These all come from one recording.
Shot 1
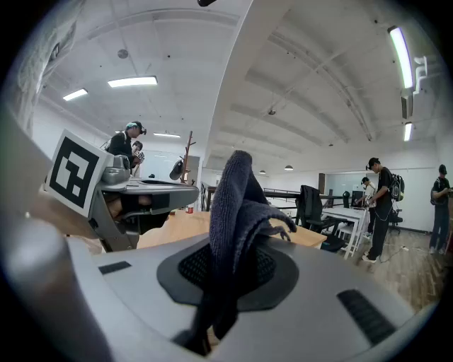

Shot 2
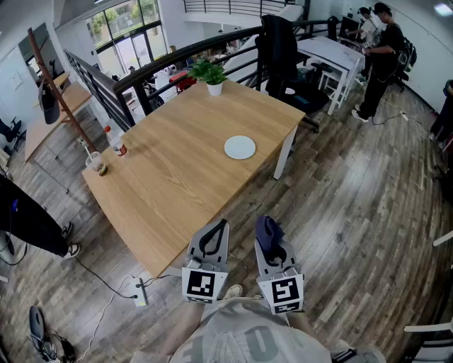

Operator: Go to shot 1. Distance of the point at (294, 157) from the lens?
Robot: 5.5 meters
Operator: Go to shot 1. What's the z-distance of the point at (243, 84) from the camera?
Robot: 2.2 meters
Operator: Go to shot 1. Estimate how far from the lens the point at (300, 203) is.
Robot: 1.4 meters
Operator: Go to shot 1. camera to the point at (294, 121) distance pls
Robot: 3.2 meters
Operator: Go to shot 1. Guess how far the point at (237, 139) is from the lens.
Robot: 4.9 meters
